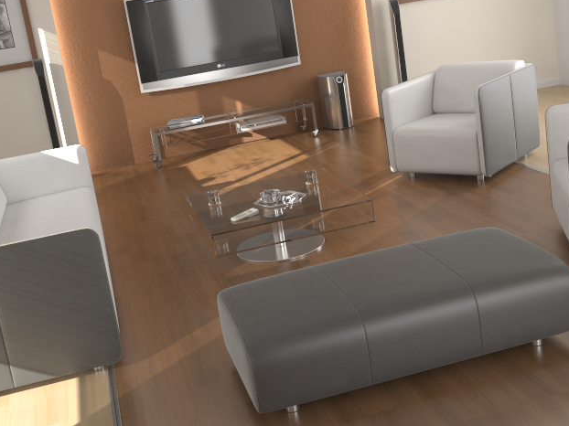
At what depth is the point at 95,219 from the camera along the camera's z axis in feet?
15.0

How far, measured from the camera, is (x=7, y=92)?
23.5ft

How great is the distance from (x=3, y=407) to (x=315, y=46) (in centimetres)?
548

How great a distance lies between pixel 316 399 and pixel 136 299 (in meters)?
1.66

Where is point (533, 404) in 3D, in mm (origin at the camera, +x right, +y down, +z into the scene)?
(847, 649, 2823)

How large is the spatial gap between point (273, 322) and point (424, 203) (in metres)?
2.49

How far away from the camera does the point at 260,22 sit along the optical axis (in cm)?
775

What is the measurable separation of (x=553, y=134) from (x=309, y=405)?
2.16 m

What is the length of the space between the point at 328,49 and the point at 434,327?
18.1 ft

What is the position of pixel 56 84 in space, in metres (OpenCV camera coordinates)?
(-2.07, -1.16, 7.25)

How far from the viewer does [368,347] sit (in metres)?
2.92

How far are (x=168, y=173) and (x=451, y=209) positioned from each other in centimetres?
304

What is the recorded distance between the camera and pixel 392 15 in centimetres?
769

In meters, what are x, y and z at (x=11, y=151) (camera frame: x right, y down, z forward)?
(-2.48, -0.56, 7.29)

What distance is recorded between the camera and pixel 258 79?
797cm

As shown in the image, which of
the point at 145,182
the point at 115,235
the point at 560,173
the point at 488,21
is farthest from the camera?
the point at 488,21

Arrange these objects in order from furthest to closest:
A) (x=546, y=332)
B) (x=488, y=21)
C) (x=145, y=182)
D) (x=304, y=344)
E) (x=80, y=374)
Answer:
(x=488, y=21), (x=145, y=182), (x=80, y=374), (x=546, y=332), (x=304, y=344)

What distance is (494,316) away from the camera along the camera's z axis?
302cm

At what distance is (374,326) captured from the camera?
2916 mm

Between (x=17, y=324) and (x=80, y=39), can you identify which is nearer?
(x=17, y=324)

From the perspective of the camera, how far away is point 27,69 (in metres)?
7.15

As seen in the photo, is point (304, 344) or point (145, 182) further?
point (145, 182)

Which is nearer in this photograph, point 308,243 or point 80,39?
point 308,243
